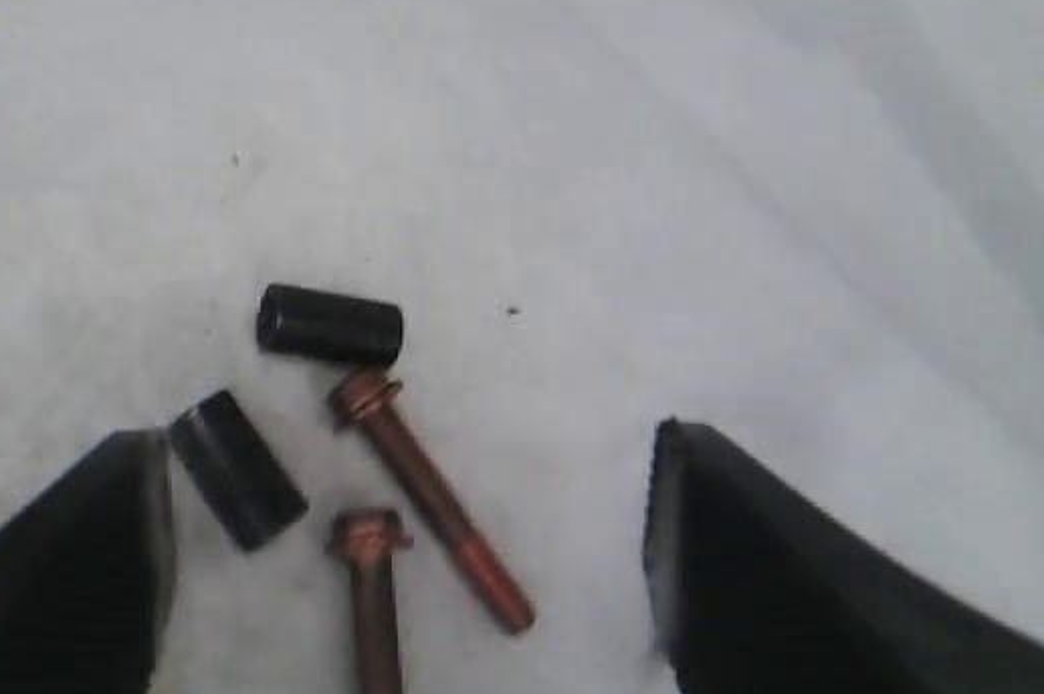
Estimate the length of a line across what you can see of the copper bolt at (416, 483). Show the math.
True size ≈ 6.5 cm
Endpoints: (352, 375), (504, 628)
Size in the image = sqrt((504 - 352)^2 + (628 - 375)^2) = 295 px
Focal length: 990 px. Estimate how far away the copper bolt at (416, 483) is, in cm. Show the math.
Distance from the camera = focal length * true size / size in the image = 990 * 6.5 / 295 = 21.8 cm
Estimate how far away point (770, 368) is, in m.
0.267
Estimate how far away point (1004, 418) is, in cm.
28.8
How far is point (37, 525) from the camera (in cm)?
9.1
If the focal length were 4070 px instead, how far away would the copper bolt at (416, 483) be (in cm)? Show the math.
Distance from the camera = focal length * true size / size in the image = 4070 * 6.5 / 295 = 89.7 cm
